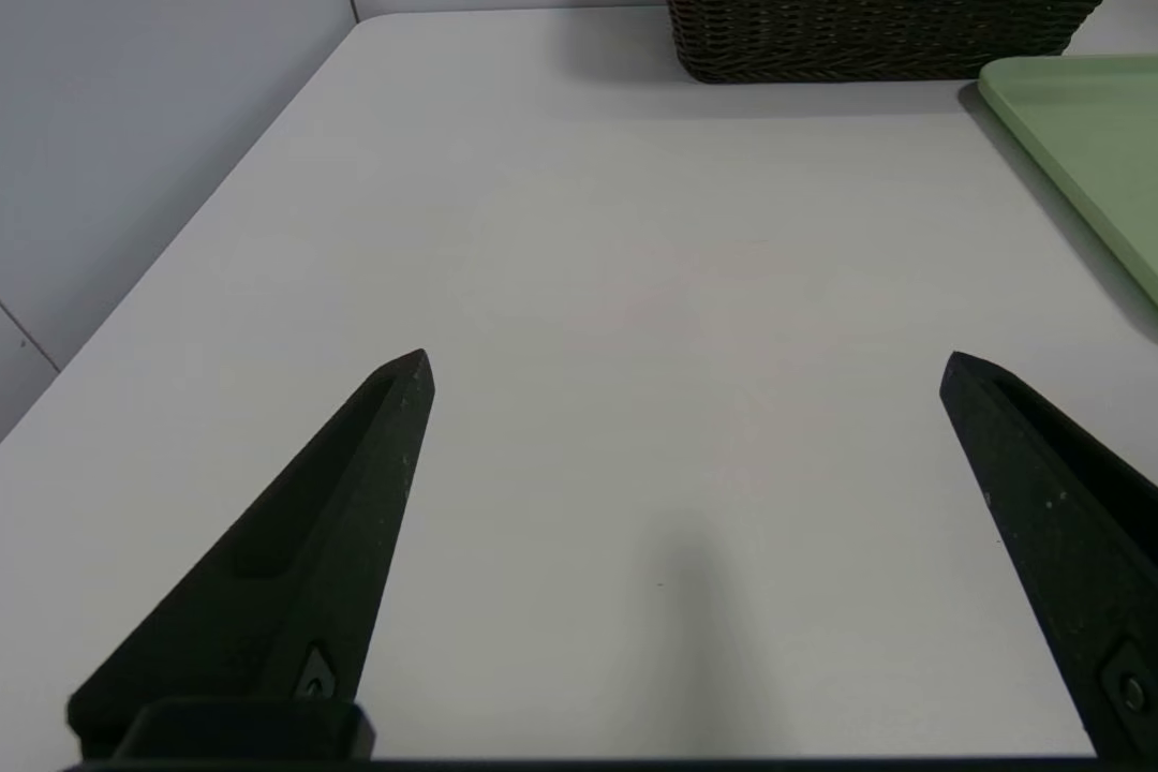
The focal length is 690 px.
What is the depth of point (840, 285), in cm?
28.4
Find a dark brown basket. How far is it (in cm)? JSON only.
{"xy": [747, 41], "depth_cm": 41.1}
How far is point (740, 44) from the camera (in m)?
0.412
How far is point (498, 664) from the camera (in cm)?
17.7
